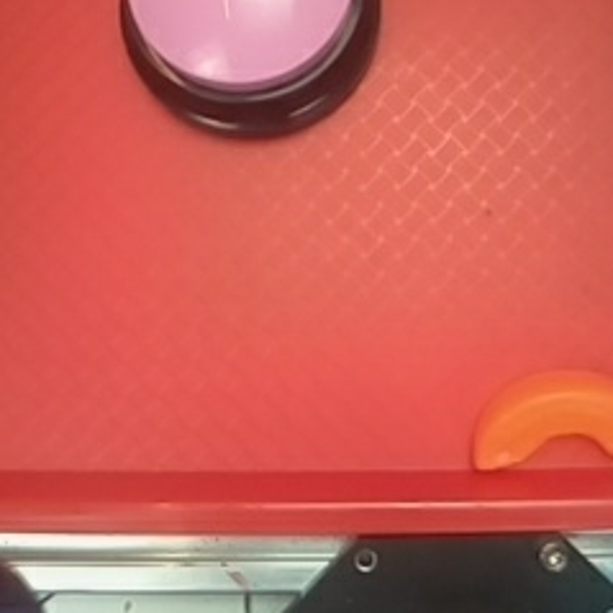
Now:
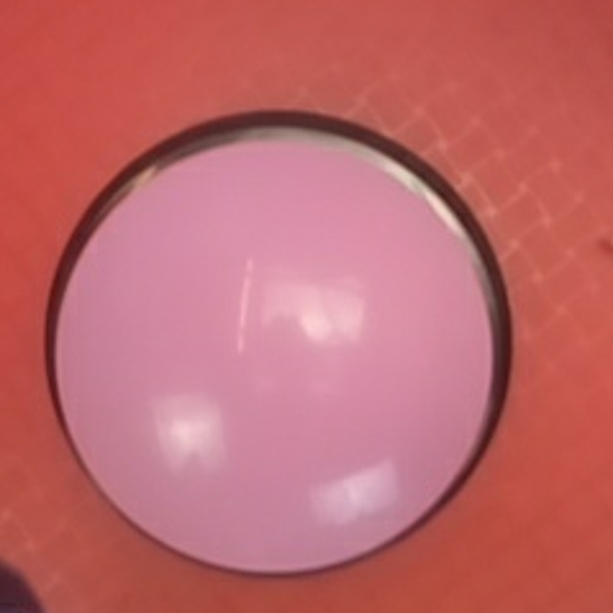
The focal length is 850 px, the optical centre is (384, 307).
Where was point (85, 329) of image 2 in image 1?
out of view
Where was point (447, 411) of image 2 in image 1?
out of view
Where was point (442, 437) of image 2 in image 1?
out of view
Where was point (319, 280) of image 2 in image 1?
out of view
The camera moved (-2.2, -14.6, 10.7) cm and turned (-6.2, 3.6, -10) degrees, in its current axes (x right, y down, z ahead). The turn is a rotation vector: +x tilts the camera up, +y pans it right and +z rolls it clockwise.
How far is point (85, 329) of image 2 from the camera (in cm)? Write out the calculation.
In image 1: out of view, so can't triangulate
Estimated depth ~ 13.4 cm
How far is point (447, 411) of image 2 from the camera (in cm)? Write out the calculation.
In image 1: out of view, so can't triangulate
Estimated depth ~ 13.9 cm
